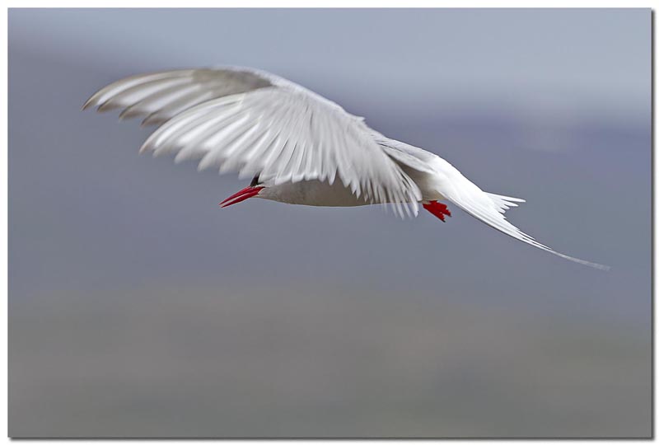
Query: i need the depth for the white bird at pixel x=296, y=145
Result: 102.3 centimetres
